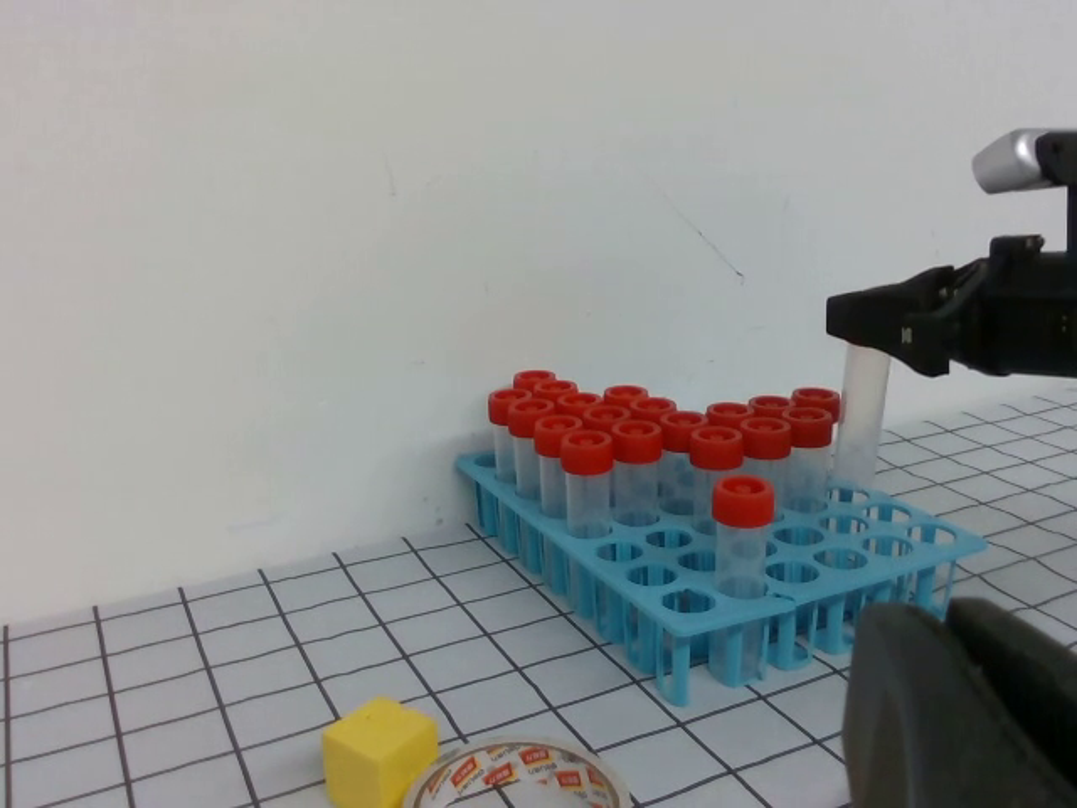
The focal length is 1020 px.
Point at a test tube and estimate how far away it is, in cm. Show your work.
Position in the image: (584, 446)
Edges: (585, 429), (594, 538)
Apparent size = √((594 - 585)² + (538 - 429)²) = 109 px
Actual size ≈ 6.3 cm
Depth = focal length · actual size / apparent size = 1020 · 6.3 / 109 = 59.0 cm
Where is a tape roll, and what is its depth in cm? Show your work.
Position in the image: (547, 773)
Edges: (426, 771), (613, 771)
Apparent size = 613 - 426 = 187 px
Actual size ≈ 7.8 cm
Depth = focal length · actual size / apparent size = 1020 · 7.8 / 187 = 42.5 cm
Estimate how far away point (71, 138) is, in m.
0.531
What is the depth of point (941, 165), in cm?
80.6
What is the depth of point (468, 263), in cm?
65.1
